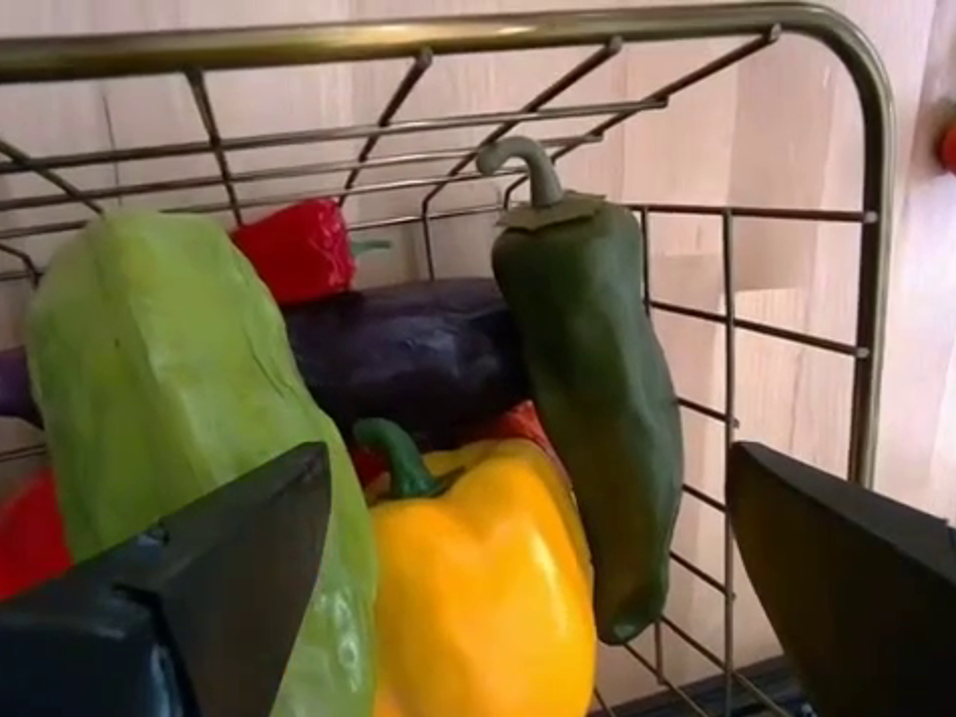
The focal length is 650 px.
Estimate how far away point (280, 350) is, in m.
0.139
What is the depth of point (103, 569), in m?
0.063
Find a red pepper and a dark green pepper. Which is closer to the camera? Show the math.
Red pepper: pixel (300, 250), depth ≈ 18.0 cm
Dark green pepper: pixel (567, 250), depth ≈ 14.7 cm
Depths: 14.7 < 18.0
Closer to the camera: dark green pepper
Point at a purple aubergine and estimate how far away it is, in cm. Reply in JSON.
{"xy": [406, 350], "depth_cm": 18.2}
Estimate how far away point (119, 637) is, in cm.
5.2
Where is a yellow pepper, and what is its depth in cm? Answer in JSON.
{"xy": [483, 613], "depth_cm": 14.3}
